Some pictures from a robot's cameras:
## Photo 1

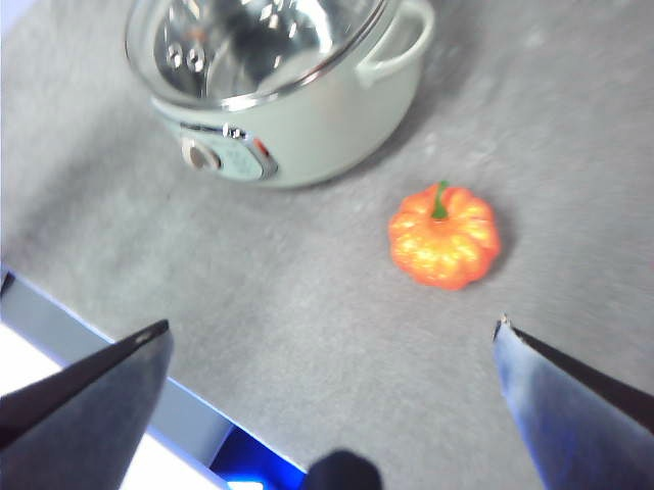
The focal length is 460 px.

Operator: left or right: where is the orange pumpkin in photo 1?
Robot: right
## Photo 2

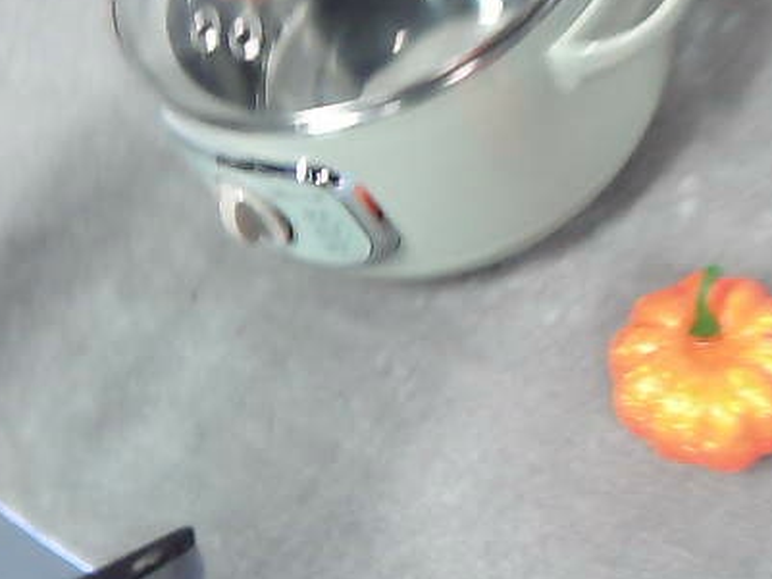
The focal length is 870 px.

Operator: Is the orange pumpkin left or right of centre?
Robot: right
